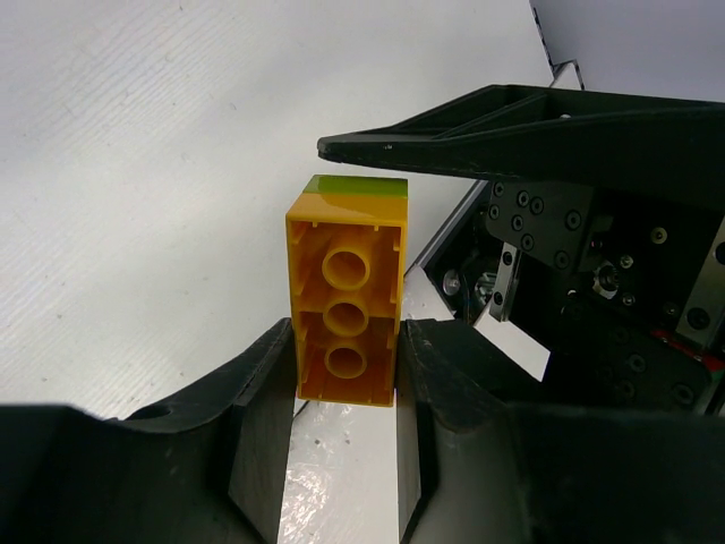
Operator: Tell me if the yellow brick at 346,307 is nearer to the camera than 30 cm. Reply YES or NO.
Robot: YES.
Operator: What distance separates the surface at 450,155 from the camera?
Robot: 13.0 cm.
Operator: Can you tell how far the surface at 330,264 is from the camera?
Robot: 12.0 cm.
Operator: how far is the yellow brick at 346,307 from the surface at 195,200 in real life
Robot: 22.1 cm.
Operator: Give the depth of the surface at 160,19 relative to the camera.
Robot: 28.3 cm.
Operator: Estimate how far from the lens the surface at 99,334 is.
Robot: 28.3 cm.
